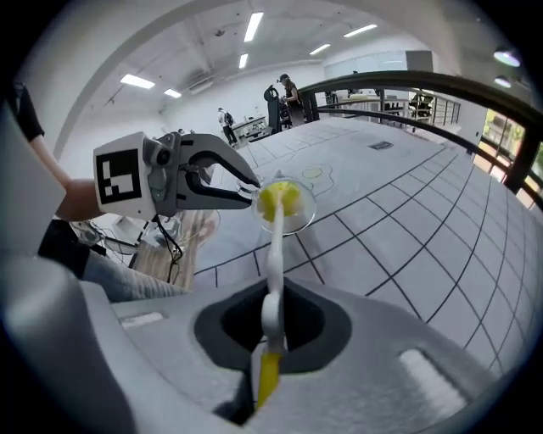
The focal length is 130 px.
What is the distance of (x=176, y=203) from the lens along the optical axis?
0.14m

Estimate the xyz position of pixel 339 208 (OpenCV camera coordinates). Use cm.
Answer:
(10.4, -0.6, 19.1)

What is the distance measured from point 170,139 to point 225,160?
6.9cm

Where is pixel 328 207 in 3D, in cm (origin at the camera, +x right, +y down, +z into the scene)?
(8.9, -0.9, 20.1)

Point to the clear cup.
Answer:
(302, 211)

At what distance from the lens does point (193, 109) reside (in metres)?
3.27

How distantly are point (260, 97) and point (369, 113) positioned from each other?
14.940ft

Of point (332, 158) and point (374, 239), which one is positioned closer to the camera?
point (374, 239)

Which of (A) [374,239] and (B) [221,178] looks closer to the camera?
(A) [374,239]

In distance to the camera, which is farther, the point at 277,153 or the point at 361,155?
the point at 277,153

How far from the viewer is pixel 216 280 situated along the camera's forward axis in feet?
0.56

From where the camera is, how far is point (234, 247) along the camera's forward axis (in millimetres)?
204

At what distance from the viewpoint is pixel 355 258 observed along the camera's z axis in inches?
5.26

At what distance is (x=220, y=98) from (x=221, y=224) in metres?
5.19

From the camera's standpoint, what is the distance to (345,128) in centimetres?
46.1

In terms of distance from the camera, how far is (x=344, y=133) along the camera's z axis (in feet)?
1.38

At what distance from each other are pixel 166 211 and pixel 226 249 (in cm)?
11.0

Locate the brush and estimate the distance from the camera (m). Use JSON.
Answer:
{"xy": [273, 254], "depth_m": 0.098}

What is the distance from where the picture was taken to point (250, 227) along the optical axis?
0.22m
